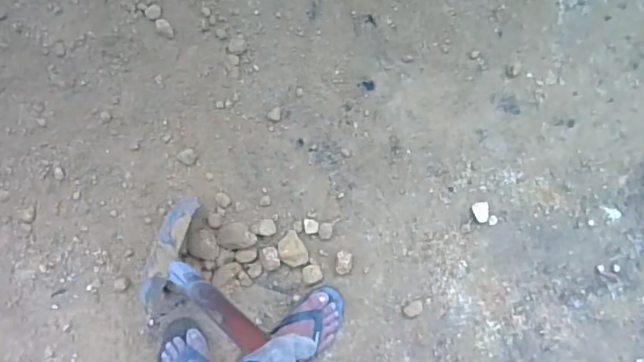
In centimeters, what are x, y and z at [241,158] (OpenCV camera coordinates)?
(-18.0, -5.1, 117.7)

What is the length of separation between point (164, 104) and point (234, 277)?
0.40m

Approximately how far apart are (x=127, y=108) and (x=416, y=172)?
25.49 inches

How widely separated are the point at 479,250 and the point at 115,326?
0.81 meters

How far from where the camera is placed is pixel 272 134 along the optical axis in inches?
46.81

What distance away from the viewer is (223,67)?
3.774 feet

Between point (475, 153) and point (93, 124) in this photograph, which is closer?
point (93, 124)

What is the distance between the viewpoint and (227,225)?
3.724 ft

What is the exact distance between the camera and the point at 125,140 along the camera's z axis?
1102mm

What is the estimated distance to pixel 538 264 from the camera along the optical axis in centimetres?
124.4

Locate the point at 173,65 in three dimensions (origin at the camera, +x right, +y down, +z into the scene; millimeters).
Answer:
(-317, -247, 1112)

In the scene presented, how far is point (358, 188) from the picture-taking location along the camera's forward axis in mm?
1206

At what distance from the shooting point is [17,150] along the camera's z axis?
106.2 cm

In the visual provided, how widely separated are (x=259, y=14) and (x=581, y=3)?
2.444 ft

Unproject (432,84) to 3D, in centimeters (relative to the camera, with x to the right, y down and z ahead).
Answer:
(24.8, -22.0, 122.4)

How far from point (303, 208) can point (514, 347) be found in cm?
55.1

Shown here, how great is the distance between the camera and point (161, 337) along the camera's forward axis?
110.3 centimetres

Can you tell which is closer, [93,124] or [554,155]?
[93,124]

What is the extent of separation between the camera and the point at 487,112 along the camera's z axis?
48.90 inches

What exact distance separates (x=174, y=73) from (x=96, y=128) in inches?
7.87

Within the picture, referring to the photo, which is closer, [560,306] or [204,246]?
[204,246]
